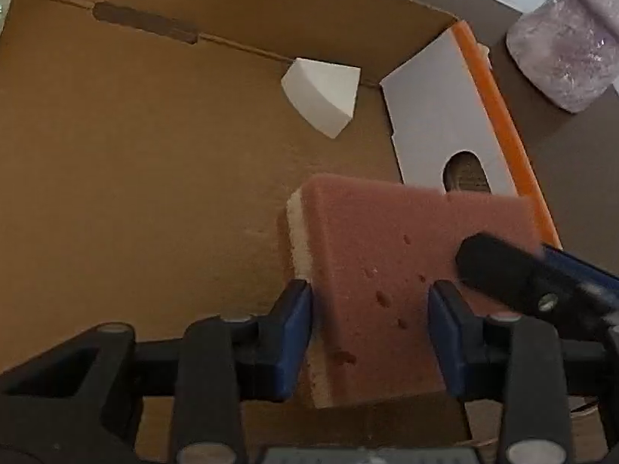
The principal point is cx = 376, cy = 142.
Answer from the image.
What is the 3D position of the white foam wedge relative to the camera, given as x, y, z in millimeters with axes x right, y up, z backward?

(-27, 30, -291)

